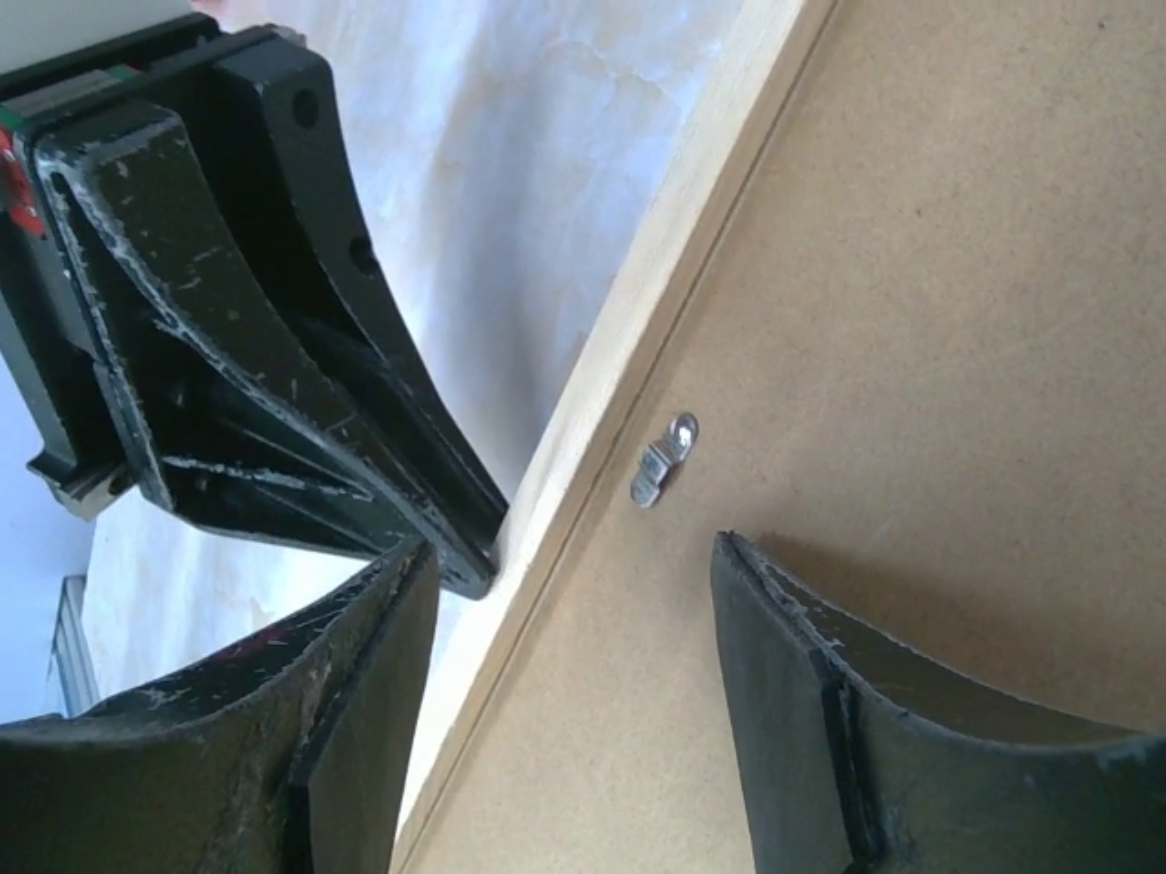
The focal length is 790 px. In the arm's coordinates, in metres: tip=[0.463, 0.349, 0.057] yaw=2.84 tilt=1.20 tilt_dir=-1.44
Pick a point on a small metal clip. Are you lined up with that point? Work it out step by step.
Small metal clip: at (664, 457)
Spot straight below the gripper: (673, 552)
Error right in the picture: about 0.000 m
Error up in the picture: about 0.020 m
Picture right, in the arm's axes = (cos(yaw), sin(yaw)) = (cos(2.84), sin(2.84)) = (-0.955, 0.297)
Picture up, in the arm's axes = (-sin(yaw), cos(yaw)) = (-0.297, -0.955)
Move = error right * picture right + error up * picture up = 0.000 * (-0.955, 0.297) + 0.020 * (-0.297, -0.955) = (-0.006, -0.019) m
Goal = tip + move = (0.463, 0.349) + (-0.006, -0.019) = (0.457, 0.330) m
Distance to move = sqrt((-0.006)^2 + (-0.019)^2) = 0.01992 m
Lined up (within 0.02 m)? 0.01992 < 0.02, so yes
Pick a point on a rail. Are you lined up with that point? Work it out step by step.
Rail: at (644, 310)
Spot straight below the gripper: (673, 552)
Error right in the picture: about 0.004 m
Error up in the picture: about 0.049 m
Picture right, in the arm's axes = (cos(yaw), sin(yaw)) = (cos(2.84), sin(2.84)) = (-0.955, 0.297)
Picture up, in the arm's axes = (-sin(yaw), cos(yaw)) = (-0.297, -0.955)
Move = error right * picture right + error up * picture up = 0.004 * (-0.955, 0.297) + 0.049 * (-0.297, -0.955) = (-0.018, -0.046) m
Goal = tip + move = (0.463, 0.349) + (-0.018, -0.046) = (0.445, 0.303) m
Distance to move = sqrt((-0.018)^2 + (-0.046)^2) = 0.049 m
Lined up (within 0.02 m)? 0.049 >= 0.02, so no
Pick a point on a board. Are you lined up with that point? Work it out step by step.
Board: at (1063, 365)
Spot straight below the gripper: (673, 552)
Error right in the picture: about 0.077 m
Error up in the picture: about 0.027 m
Picture right, in the arm's axes = (cos(yaw), sin(yaw)) = (cos(2.84), sin(2.84)) = (-0.955, 0.297)
Picture up, in the arm's axes = (-sin(yaw), cos(yaw)) = (-0.297, -0.955)
Move = error right * picture right + error up * picture up = 0.077 * (-0.955, 0.297) + 0.027 * (-0.297, -0.955) = (-0.082, -0.003) m
Goal = tip + move = (0.463, 0.349) + (-0.082, -0.003) = (0.381, 0.346) m
Distance to move = sqrt((-0.082)^2 + (-0.003)^2) = 0.082 m
Lined up (within 0.02 m)? 0.082 >= 0.02, so no
